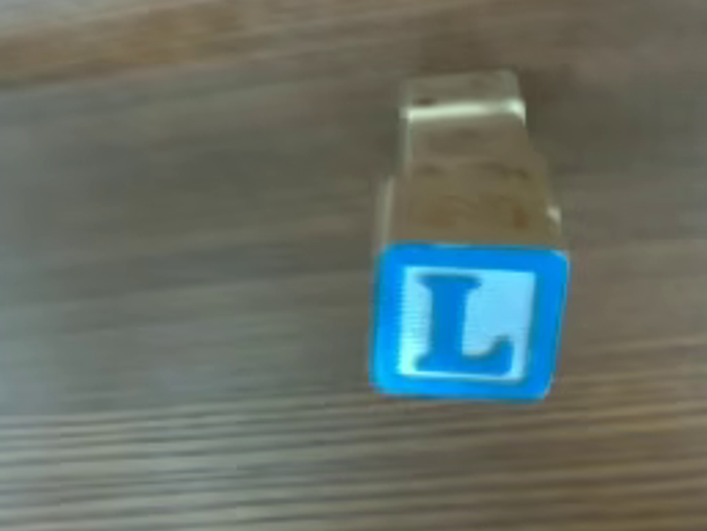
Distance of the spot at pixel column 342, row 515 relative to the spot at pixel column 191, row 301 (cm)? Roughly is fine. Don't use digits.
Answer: ten centimetres
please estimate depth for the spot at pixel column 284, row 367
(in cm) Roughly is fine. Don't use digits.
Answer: thirty-one centimetres
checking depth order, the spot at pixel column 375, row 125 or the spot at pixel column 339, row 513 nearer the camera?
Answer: the spot at pixel column 375, row 125
